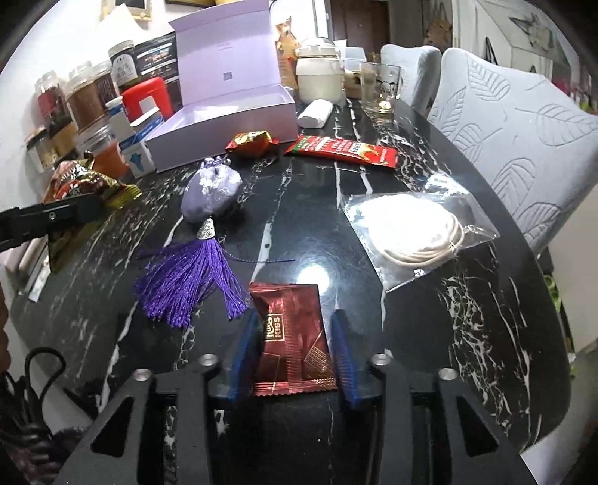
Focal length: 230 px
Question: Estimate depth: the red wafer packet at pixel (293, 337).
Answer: approx. 5 inches

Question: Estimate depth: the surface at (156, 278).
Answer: approx. 6 inches

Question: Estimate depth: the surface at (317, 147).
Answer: approx. 10 inches

